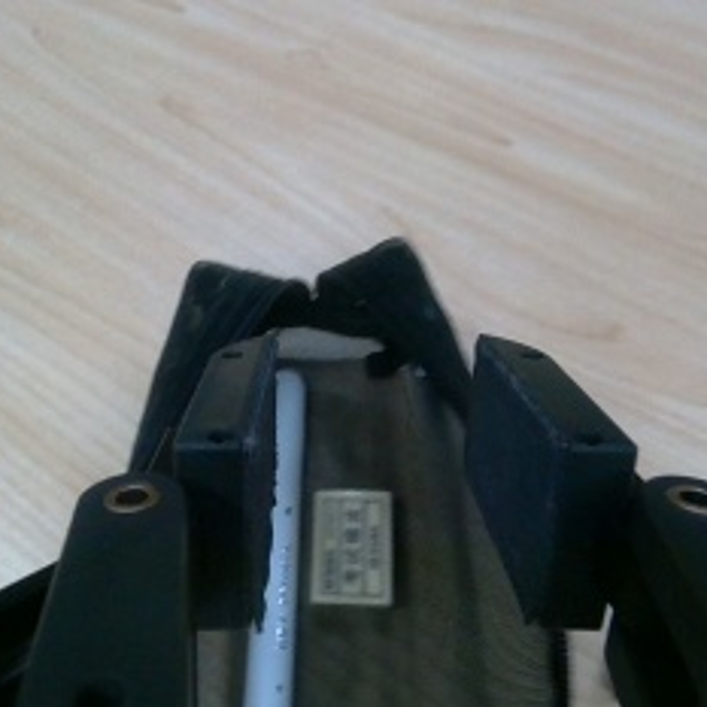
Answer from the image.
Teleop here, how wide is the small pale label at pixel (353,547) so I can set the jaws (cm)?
Maybe 2.4 centimeters.
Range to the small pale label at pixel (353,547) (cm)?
19.9 centimeters or so.
